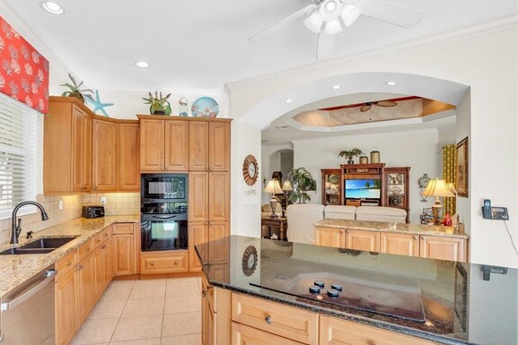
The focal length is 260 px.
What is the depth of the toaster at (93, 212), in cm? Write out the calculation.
Endpoints: (81, 212), (104, 212)
True size ≈ 34.4 cm
Size in the image = 104 - 81 = 23 px
Depth = focal length × true size / size in the image = 260 × 34.4 / 23 = 388.9 cm
